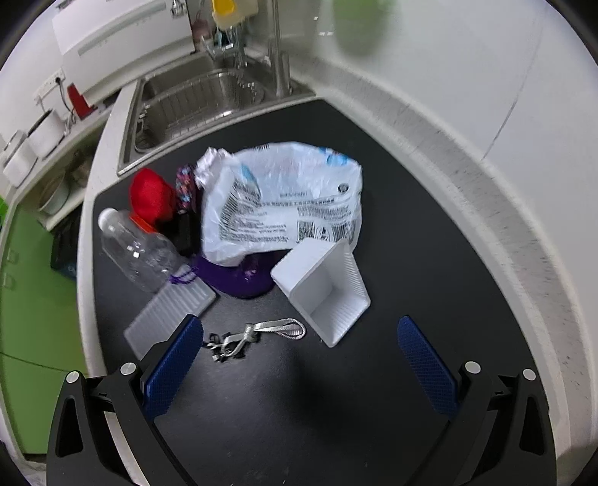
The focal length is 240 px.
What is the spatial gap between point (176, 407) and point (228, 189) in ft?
0.68

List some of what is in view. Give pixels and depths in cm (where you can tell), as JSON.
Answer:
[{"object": "silver cord", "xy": [249, 332]}, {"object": "white tray", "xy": [322, 288]}, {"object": "black mat", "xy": [337, 414], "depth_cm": 15.6}]

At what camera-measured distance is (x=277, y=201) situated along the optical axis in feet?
0.71

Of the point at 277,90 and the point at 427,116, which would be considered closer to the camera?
the point at 427,116

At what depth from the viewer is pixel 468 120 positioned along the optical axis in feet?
0.67

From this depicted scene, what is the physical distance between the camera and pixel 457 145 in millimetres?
234

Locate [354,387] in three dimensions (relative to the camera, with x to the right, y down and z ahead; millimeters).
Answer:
(47, 122, 167)

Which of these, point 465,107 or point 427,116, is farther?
point 427,116

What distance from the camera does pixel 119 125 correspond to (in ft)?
1.38

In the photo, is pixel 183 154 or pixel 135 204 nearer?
pixel 135 204

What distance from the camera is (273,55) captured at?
1.091 feet

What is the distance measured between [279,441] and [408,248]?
8.85 inches

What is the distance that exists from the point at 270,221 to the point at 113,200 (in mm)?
293

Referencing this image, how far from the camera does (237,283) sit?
20.5cm

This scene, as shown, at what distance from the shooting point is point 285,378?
174mm

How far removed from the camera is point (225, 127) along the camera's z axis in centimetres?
34.4

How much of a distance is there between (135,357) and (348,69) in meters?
0.54

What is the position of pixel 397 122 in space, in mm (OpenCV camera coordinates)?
(154, -192, 311)
